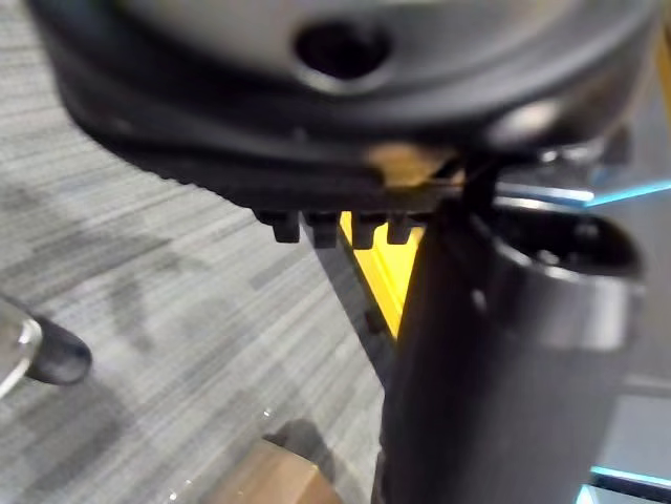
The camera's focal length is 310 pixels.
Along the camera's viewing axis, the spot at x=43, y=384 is 47.0 centimeters out.
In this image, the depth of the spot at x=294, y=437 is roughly 76.3 centimeters.
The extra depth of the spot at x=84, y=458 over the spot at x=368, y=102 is 44.3 centimeters.
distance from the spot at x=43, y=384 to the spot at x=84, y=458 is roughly 13.3 centimeters
